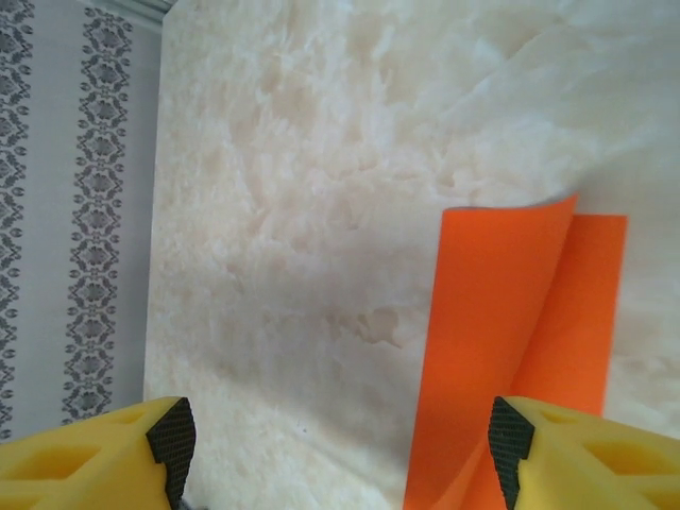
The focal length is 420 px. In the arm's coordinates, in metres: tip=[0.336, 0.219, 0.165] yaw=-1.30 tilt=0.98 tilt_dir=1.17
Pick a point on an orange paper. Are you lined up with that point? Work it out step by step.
Orange paper: pixel (527, 276)
Where the gripper would land, going straight down: (592, 355)
Gap right in the image ≈ -0.028 m
Gap up in the image ≈ 0.038 m
Image right, in the arm's axes = (cos(yaw), sin(yaw)) = (cos(-1.30), sin(-1.30)) = (0.267, -0.964)
Image up, in the arm's axes = (-sin(yaw), cos(yaw)) = (0.964, 0.267)
Move = gap right · image right + gap up · image up = -0.028 · (0.267, -0.964) + 0.038 · (0.964, 0.267) = (0.029, 0.037) m
New position = tip + move = (0.336, 0.219) + (0.029, 0.037) = (0.365, 0.256) m
Distance to move = √(0.029² + 0.037²) = 0.047 m
Lined up (within 0.02 m)? 0.047 ≥ 0.02, so no
